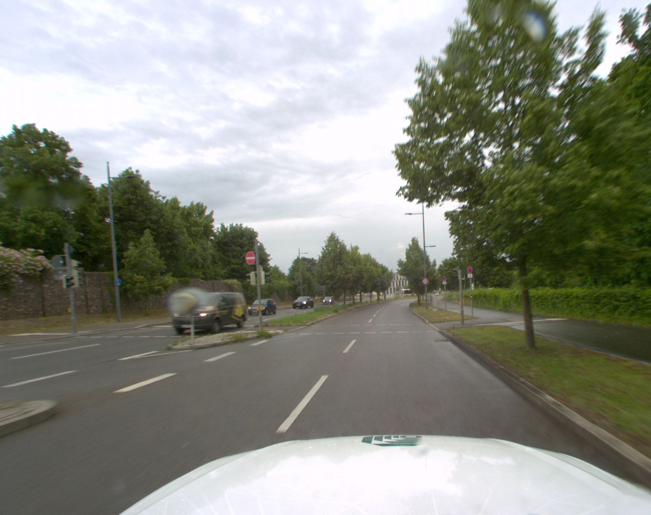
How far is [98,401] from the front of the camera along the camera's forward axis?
622 centimetres

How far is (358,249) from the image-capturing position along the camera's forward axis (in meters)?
54.2

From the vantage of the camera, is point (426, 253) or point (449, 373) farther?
point (426, 253)

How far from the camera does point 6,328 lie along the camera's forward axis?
2092cm

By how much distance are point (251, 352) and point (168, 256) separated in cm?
3065

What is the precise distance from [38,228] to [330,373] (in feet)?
91.9

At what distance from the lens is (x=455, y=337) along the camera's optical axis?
11.4 metres

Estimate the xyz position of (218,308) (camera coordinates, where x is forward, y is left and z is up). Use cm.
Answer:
(1876, 500, -251)

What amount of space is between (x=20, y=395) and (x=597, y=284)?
20452 millimetres

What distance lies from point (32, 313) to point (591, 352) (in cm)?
2740

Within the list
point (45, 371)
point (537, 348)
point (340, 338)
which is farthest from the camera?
point (340, 338)

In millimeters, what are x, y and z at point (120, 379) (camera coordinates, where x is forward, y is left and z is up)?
(7950, 4006, -2442)

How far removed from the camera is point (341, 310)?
3538 centimetres

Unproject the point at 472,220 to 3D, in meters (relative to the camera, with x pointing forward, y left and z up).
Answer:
(8.01, -3.36, 0.83)

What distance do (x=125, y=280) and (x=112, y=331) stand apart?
11129mm

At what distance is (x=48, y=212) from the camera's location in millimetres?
29974

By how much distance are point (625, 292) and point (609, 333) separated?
311cm

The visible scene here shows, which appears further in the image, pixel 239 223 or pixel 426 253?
pixel 239 223

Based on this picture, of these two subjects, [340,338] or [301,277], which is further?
[301,277]

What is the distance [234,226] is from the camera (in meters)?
59.4

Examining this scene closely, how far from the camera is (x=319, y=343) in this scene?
41.2 feet

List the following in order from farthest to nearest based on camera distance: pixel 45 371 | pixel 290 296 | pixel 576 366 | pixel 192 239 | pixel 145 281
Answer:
pixel 290 296 > pixel 192 239 > pixel 145 281 > pixel 45 371 > pixel 576 366

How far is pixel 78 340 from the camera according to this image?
1636 centimetres
